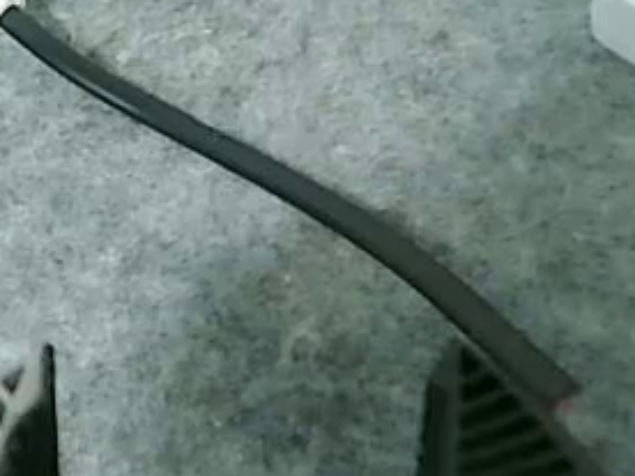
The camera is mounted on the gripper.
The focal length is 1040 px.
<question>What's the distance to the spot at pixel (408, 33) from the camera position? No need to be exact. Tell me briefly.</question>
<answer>Roughly 0.16 meters.</answer>
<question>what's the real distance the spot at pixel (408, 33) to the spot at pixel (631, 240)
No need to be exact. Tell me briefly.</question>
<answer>About 0.05 meters, straight-line.</answer>
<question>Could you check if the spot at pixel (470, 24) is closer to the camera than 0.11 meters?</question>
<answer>no</answer>
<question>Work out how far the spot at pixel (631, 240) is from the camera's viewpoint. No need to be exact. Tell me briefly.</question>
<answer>Roughly 0.15 meters.</answer>
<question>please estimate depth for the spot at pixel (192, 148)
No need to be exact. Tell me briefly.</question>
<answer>Somewhere near 0.16 meters.</answer>
